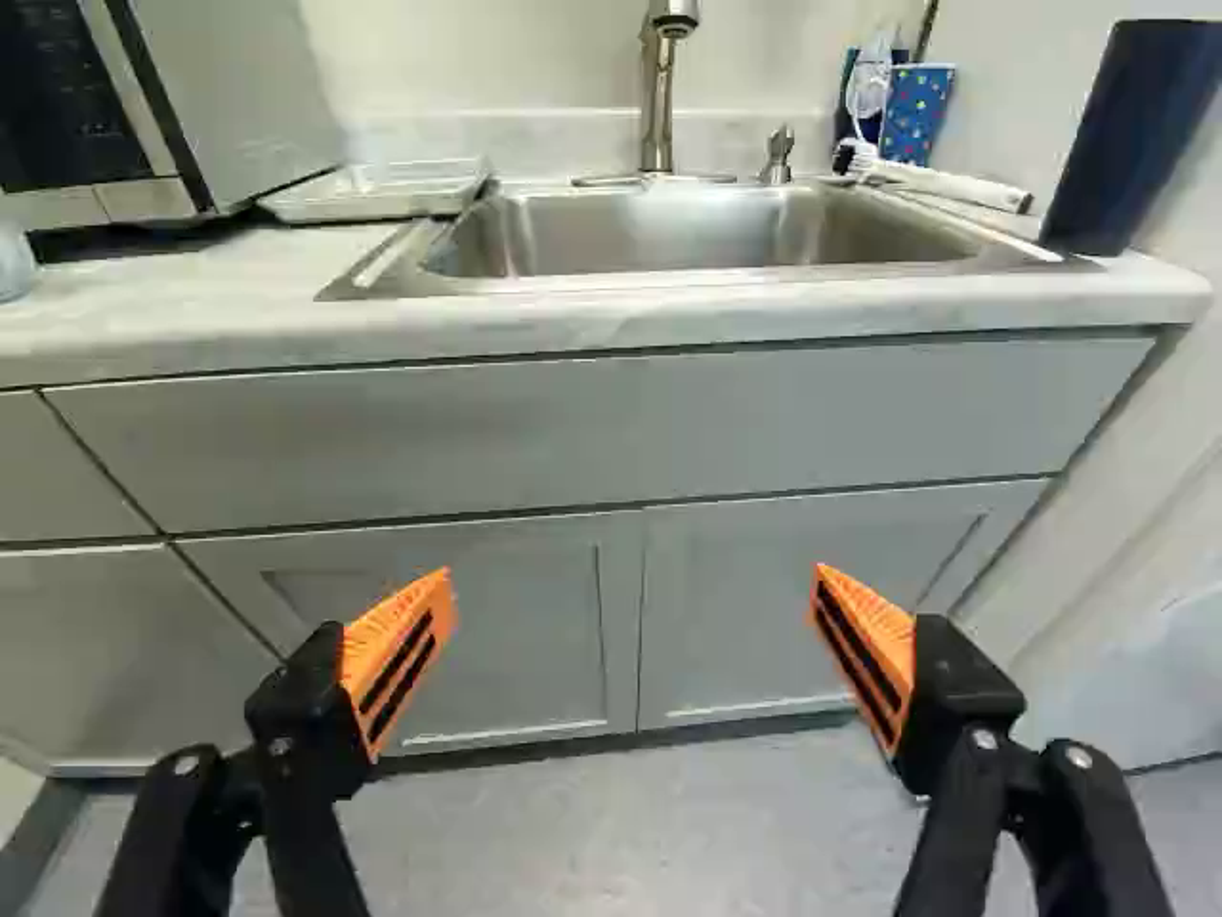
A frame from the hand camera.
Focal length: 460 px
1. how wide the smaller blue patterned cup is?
Approx. 8.2cm
